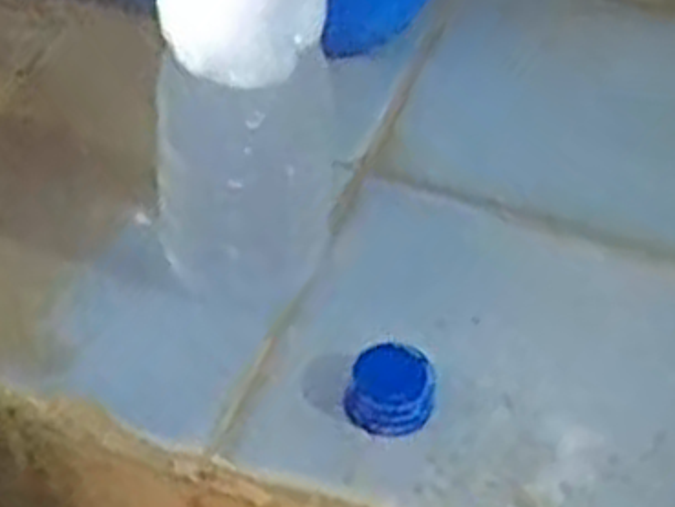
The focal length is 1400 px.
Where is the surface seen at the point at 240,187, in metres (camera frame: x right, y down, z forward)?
(-0.044, -0.029, 0.625)

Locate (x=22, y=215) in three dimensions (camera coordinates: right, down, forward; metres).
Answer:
(-0.163, -0.020, 0.714)

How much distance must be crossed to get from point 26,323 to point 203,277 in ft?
0.285

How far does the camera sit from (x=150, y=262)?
680mm

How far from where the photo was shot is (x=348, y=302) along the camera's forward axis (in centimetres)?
65.0

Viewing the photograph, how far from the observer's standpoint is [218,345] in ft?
2.269

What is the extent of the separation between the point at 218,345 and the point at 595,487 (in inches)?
7.63

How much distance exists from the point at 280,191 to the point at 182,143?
0.056m

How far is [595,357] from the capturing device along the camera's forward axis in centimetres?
64.3

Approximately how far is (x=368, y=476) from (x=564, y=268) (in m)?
0.149

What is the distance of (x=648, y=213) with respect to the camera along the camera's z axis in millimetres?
841

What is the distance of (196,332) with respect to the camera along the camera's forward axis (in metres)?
0.688

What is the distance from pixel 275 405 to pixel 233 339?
6.7cm

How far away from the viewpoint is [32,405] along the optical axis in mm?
620

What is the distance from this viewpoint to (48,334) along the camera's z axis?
648 mm

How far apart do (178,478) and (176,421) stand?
0.094 metres

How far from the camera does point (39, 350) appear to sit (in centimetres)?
64.2

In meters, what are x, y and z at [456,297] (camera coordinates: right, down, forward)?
(0.055, 0.020, 0.659)
